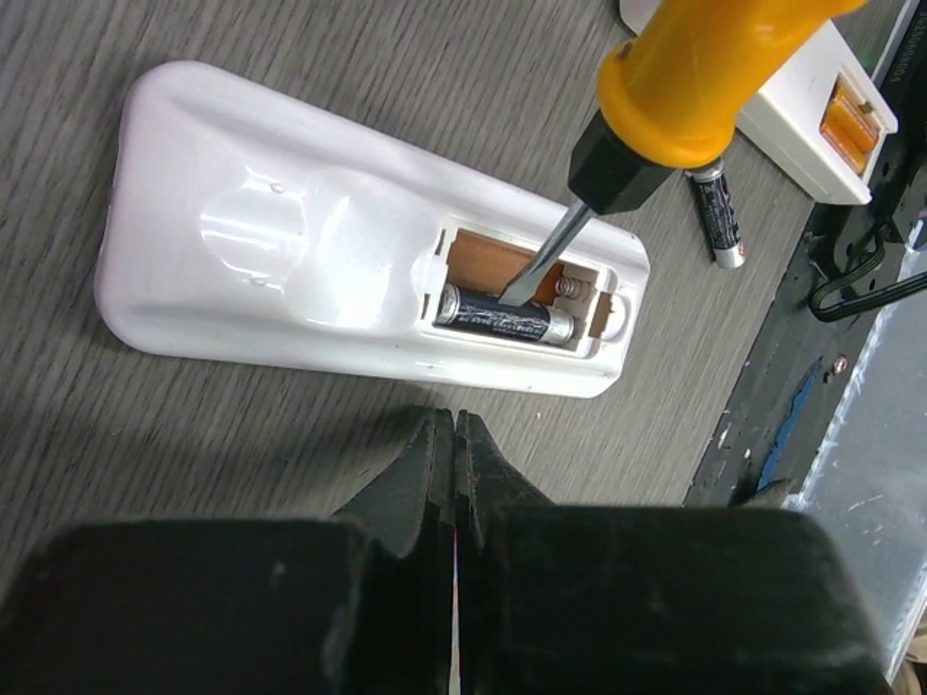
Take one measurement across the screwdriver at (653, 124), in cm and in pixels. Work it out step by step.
Actual span: about 1.7 cm
Endpoints: (599, 74), (698, 166)
Span in the image = sqrt((698 - 599)^2 + (166 - 74)^2) = 135 px
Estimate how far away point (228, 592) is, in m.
0.031
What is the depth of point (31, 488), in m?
0.102
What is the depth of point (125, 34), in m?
0.093
